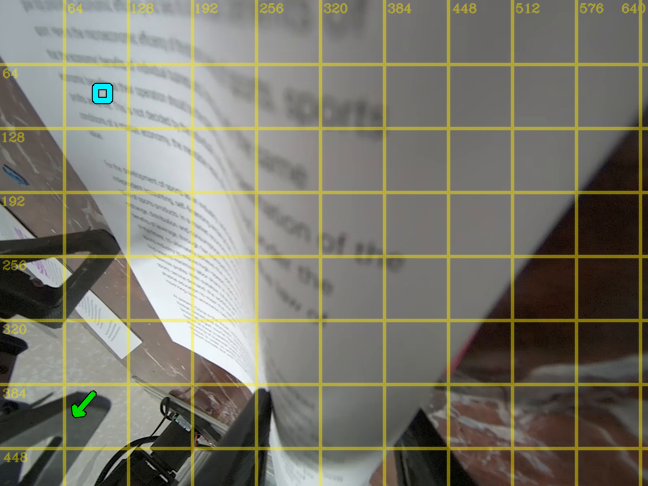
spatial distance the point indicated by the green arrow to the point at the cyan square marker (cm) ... 11
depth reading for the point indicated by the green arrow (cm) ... 10
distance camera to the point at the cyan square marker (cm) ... 10
